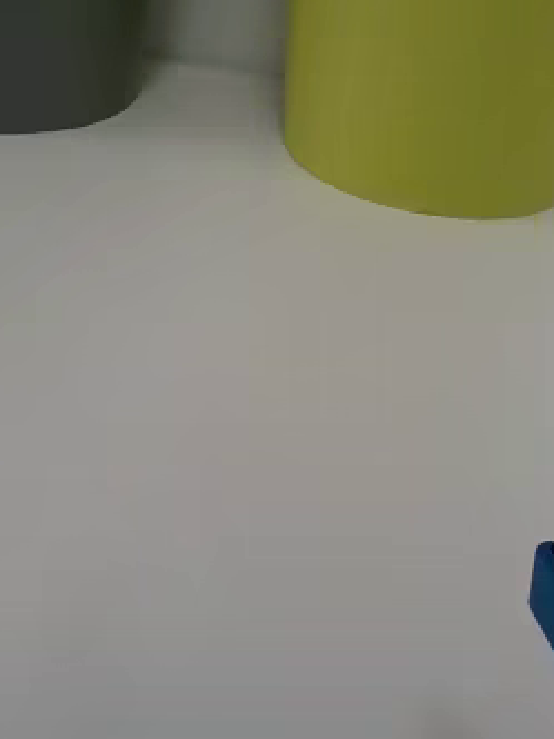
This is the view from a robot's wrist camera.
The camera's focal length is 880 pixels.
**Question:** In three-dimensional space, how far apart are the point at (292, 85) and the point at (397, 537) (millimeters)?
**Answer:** The distance is about 274 mm.

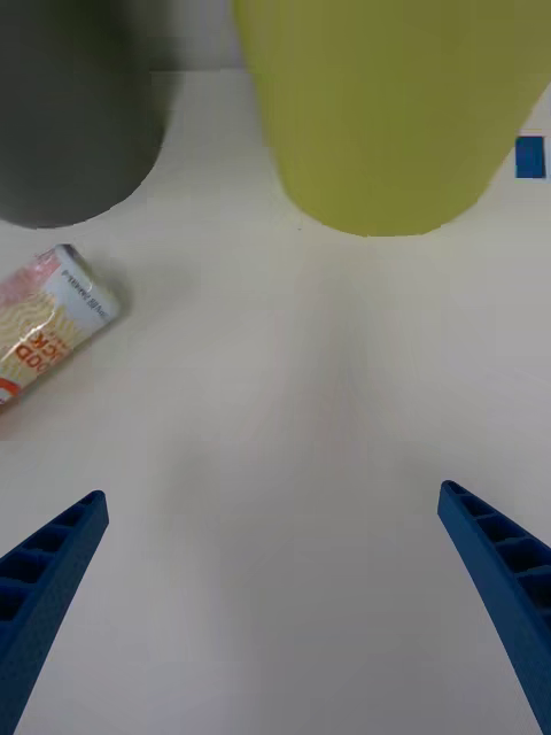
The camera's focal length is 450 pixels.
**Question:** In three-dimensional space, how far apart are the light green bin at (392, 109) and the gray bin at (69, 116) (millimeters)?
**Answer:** The distance is about 187 mm.

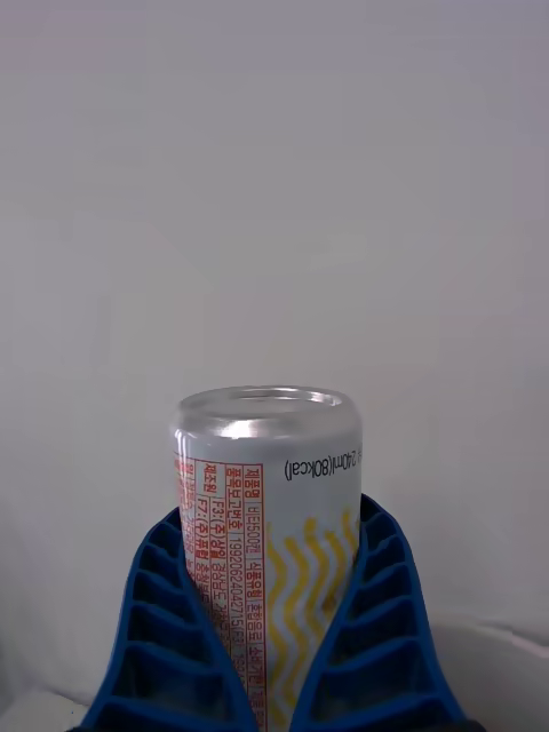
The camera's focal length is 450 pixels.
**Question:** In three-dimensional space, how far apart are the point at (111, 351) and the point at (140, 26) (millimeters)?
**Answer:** The distance is about 212 mm.

